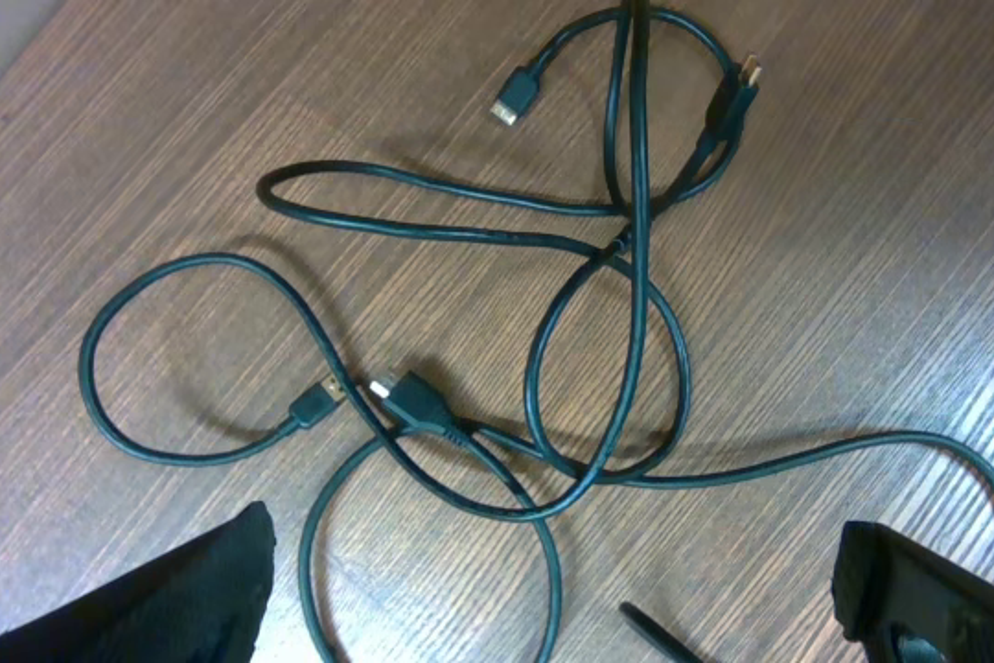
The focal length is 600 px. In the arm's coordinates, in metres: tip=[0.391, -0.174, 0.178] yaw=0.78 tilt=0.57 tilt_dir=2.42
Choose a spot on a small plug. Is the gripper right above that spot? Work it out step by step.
Small plug: pixel (518, 94)
Spot straight below the gripper: (581, 461)
Gap right in the image: about -0.032 m
Gap up in the image: about 0.181 m
Image right, in the arm's axes = (cos(yaw), sin(yaw)) = (cos(0.78), sin(0.78)) = (0.711, 0.703)
Image up, in the arm's axes = (-sin(yaw), cos(yaw)) = (-0.703, 0.711)
Move = gap right * image right + gap up * image up = -0.032 * (0.711, 0.703) + 0.181 * (-0.703, 0.711) = (-0.150, 0.106) m
Goal = tip + move = (0.391, -0.174) + (-0.150, 0.106) = (0.241, -0.068) m
Distance to move = sqrt((-0.150)^2 + 0.106^2) = 0.184 m
Lined up (within 0.02 m)? 0.184 >= 0.02, so no
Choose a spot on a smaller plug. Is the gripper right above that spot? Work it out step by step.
Smaller plug: pixel (317, 402)
Spot straight below the gripper: (581, 461)
Gap right in the image: about -0.127 m
Gap up in the image: about 0.026 m
Image right, in the arm's axes = (cos(yaw), sin(yaw)) = (cos(0.78), sin(0.78)) = (0.711, 0.703)
Image up, in the arm's axes = (-sin(yaw), cos(yaw)) = (-0.703, 0.711)
Move = gap right * image right + gap up * image up = -0.127 * (0.711, 0.703) + 0.026 * (-0.703, 0.711) = (-0.109, -0.071) m
Goal = tip + move = (0.391, -0.174) + (-0.109, -0.071) = (0.282, -0.245) m
Distance to move = sqrt((-0.109)^2 + (-0.071)^2) = 0.130 m
Lined up (within 0.02 m)? 0.130 >= 0.02, so no
